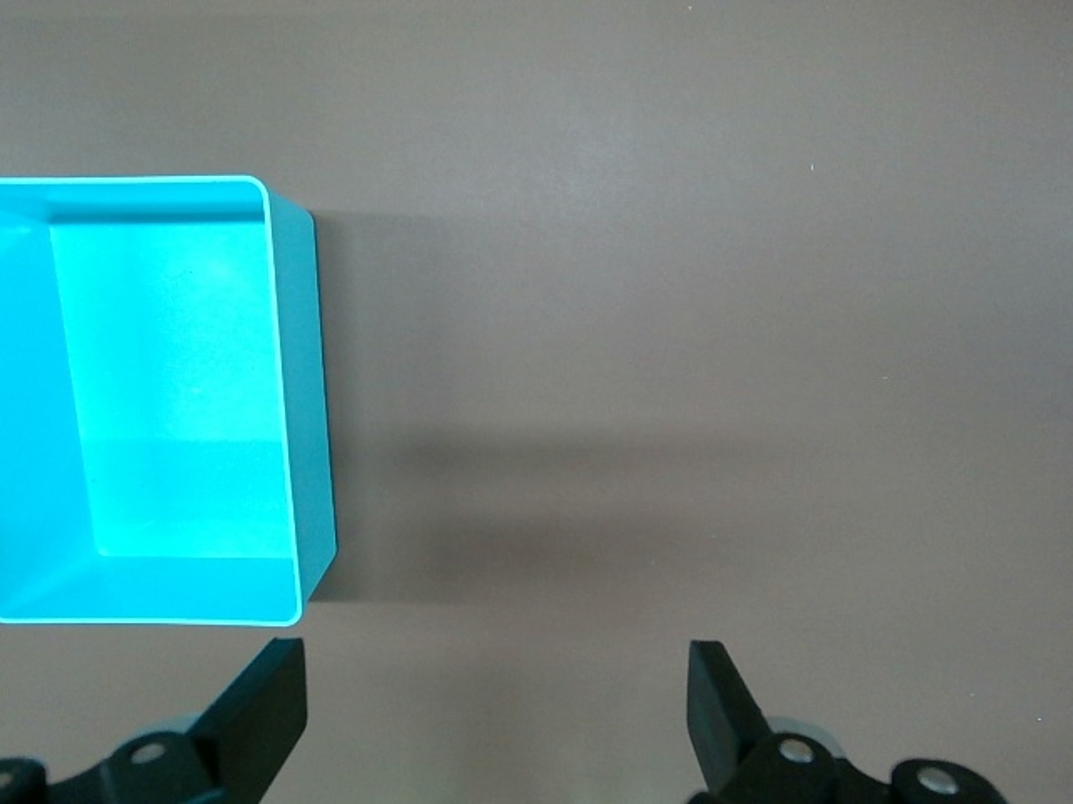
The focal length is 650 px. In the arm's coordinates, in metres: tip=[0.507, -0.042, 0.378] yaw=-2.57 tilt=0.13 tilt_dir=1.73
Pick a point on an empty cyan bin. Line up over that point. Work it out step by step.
Empty cyan bin: pixel (305, 421)
Where the gripper would land: (553, 387)
Gap right in the image ≈ -0.188 m
Gap up in the image ≈ -0.013 m
Image right, in the arm's axes = (cos(yaw), sin(yaw)) = (cos(-2.57), sin(-2.57)) = (-0.841, -0.541)
Image up, in the arm's axes = (-sin(yaw), cos(yaw)) = (0.541, -0.841)
Move = gap right × image right + gap up × image up = -0.188 × (-0.841, -0.541) + (-0.013) × (0.541, -0.841) = (0.151, 0.113) m
New position = tip + move = (0.507, -0.042) + (0.151, 0.113) = (0.658, 0.071) m
Distance to move = √(0.151² + 0.113²) = 0.189 m
Lined up before moving (within 0.02 m)? 0.189 ≥ 0.02, so no
